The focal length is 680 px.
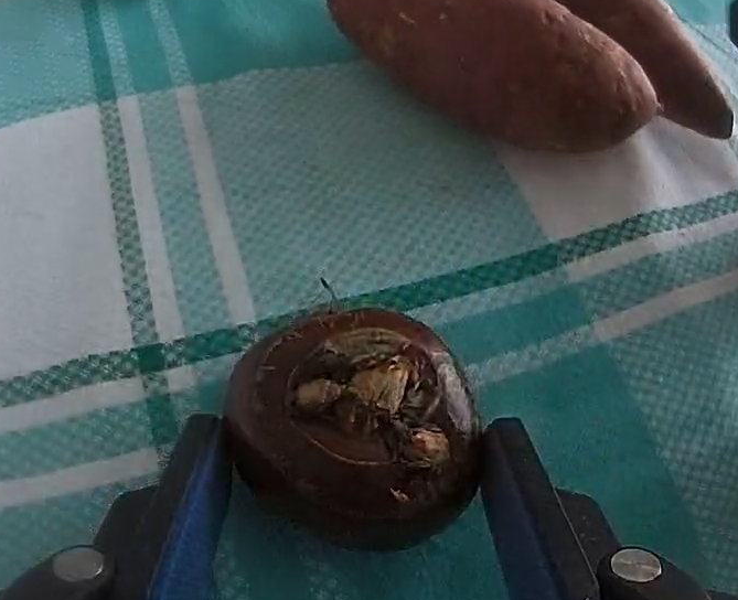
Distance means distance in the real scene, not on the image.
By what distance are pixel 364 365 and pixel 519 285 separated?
0.063 metres

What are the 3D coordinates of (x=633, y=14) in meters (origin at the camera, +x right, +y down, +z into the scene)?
(0.074, -0.078, 0.167)

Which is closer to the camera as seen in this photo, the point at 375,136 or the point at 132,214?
the point at 132,214

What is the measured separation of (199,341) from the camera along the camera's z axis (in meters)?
0.142

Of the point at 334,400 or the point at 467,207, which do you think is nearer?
the point at 334,400

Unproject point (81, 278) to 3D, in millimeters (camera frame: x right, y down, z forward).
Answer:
(-66, -4, 146)

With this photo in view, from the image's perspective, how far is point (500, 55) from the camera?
0.158m

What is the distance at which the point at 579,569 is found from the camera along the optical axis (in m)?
0.075

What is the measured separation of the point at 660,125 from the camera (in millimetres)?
191

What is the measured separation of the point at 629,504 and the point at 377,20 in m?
0.135

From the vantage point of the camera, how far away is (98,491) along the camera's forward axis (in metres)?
0.123

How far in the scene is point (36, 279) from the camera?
144mm

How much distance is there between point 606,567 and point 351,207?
11.0cm

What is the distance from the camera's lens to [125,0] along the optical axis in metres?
0.198

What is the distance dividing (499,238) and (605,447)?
5.7 cm

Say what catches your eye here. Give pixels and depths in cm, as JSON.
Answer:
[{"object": "desk", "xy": [7, 214], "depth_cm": 15.2}]

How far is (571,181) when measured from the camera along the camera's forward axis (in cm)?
17.5

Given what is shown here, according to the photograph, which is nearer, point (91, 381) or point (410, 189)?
point (91, 381)
